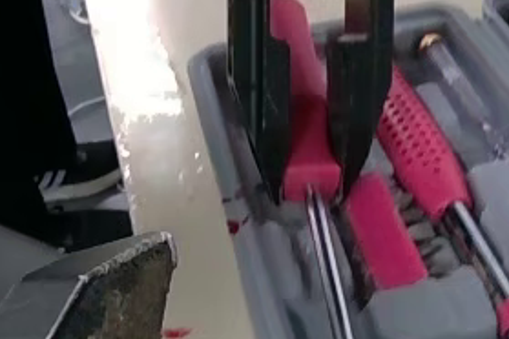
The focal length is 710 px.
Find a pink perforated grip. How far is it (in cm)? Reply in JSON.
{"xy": [420, 155], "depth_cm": 24.5}
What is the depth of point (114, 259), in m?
0.083
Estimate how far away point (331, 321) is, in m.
0.208
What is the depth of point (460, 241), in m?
0.225
